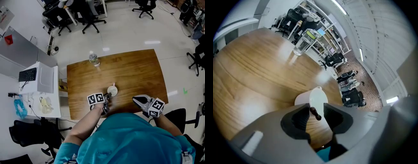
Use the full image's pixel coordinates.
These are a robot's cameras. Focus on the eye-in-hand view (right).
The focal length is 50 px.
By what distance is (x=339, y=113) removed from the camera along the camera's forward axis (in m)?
0.052
